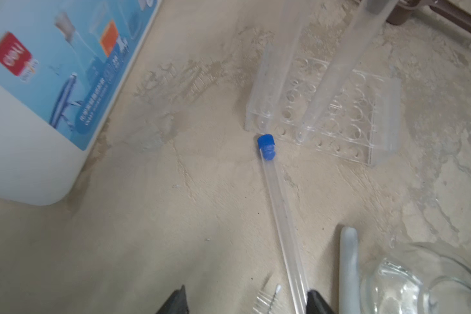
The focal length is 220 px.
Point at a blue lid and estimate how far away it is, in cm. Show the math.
Position in the image: (265, 140)
Endpoints: (263, 135), (271, 159)
Size in pixels = sqrt((271 - 263)^2 + (159 - 135)^2) = 25 px
Physical size: about 2.3 cm
Distance from the camera = focal length * physical size / size in pixels = 220 * 2.3 / 25 = 20.2 cm
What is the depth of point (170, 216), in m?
0.19
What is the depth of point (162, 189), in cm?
19.7
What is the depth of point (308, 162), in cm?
21.4
